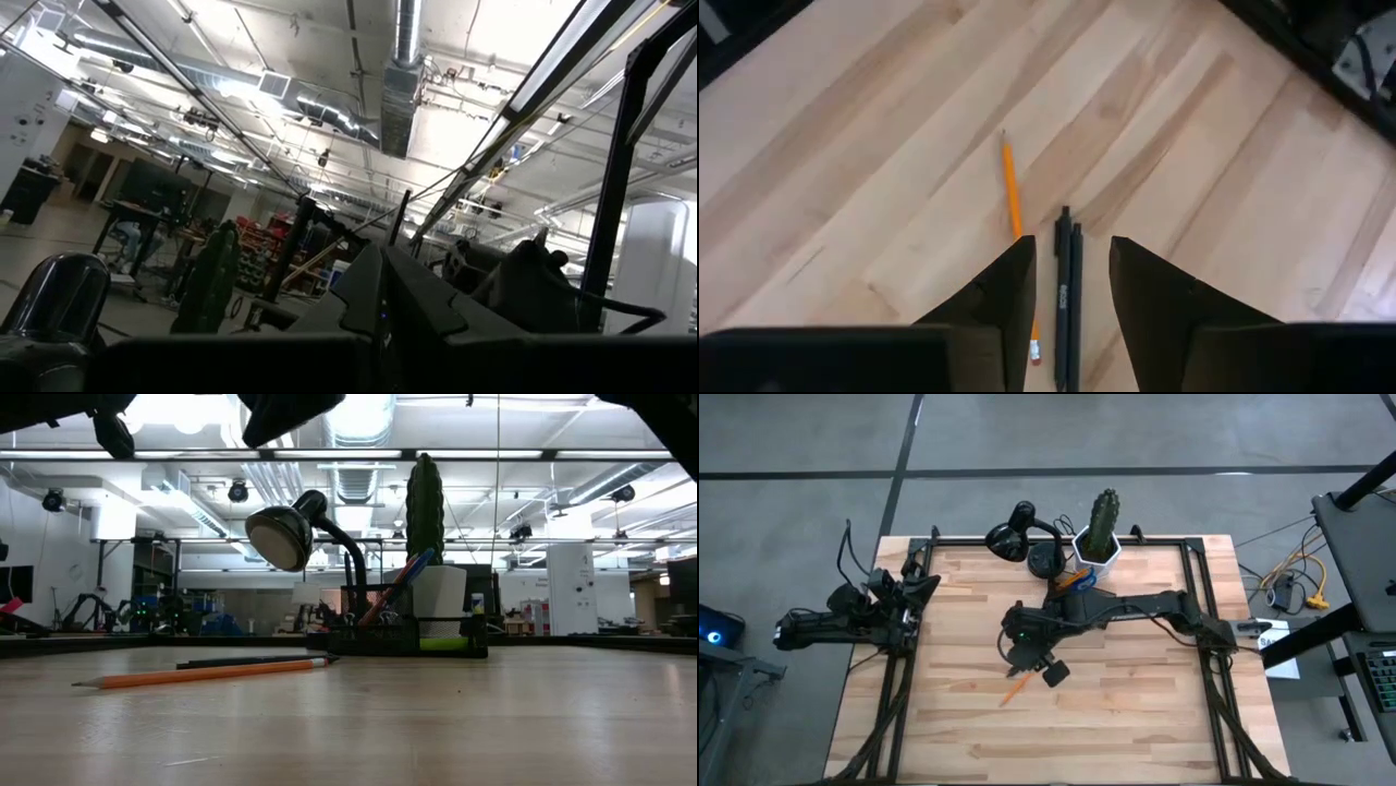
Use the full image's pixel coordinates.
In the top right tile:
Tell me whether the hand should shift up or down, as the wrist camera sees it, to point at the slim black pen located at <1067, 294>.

down

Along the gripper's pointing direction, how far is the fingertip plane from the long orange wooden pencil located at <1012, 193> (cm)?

17.8 cm

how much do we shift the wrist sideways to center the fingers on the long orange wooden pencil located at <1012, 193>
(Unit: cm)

left by 3.7 cm

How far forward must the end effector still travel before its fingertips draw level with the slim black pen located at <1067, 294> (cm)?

13.9 cm

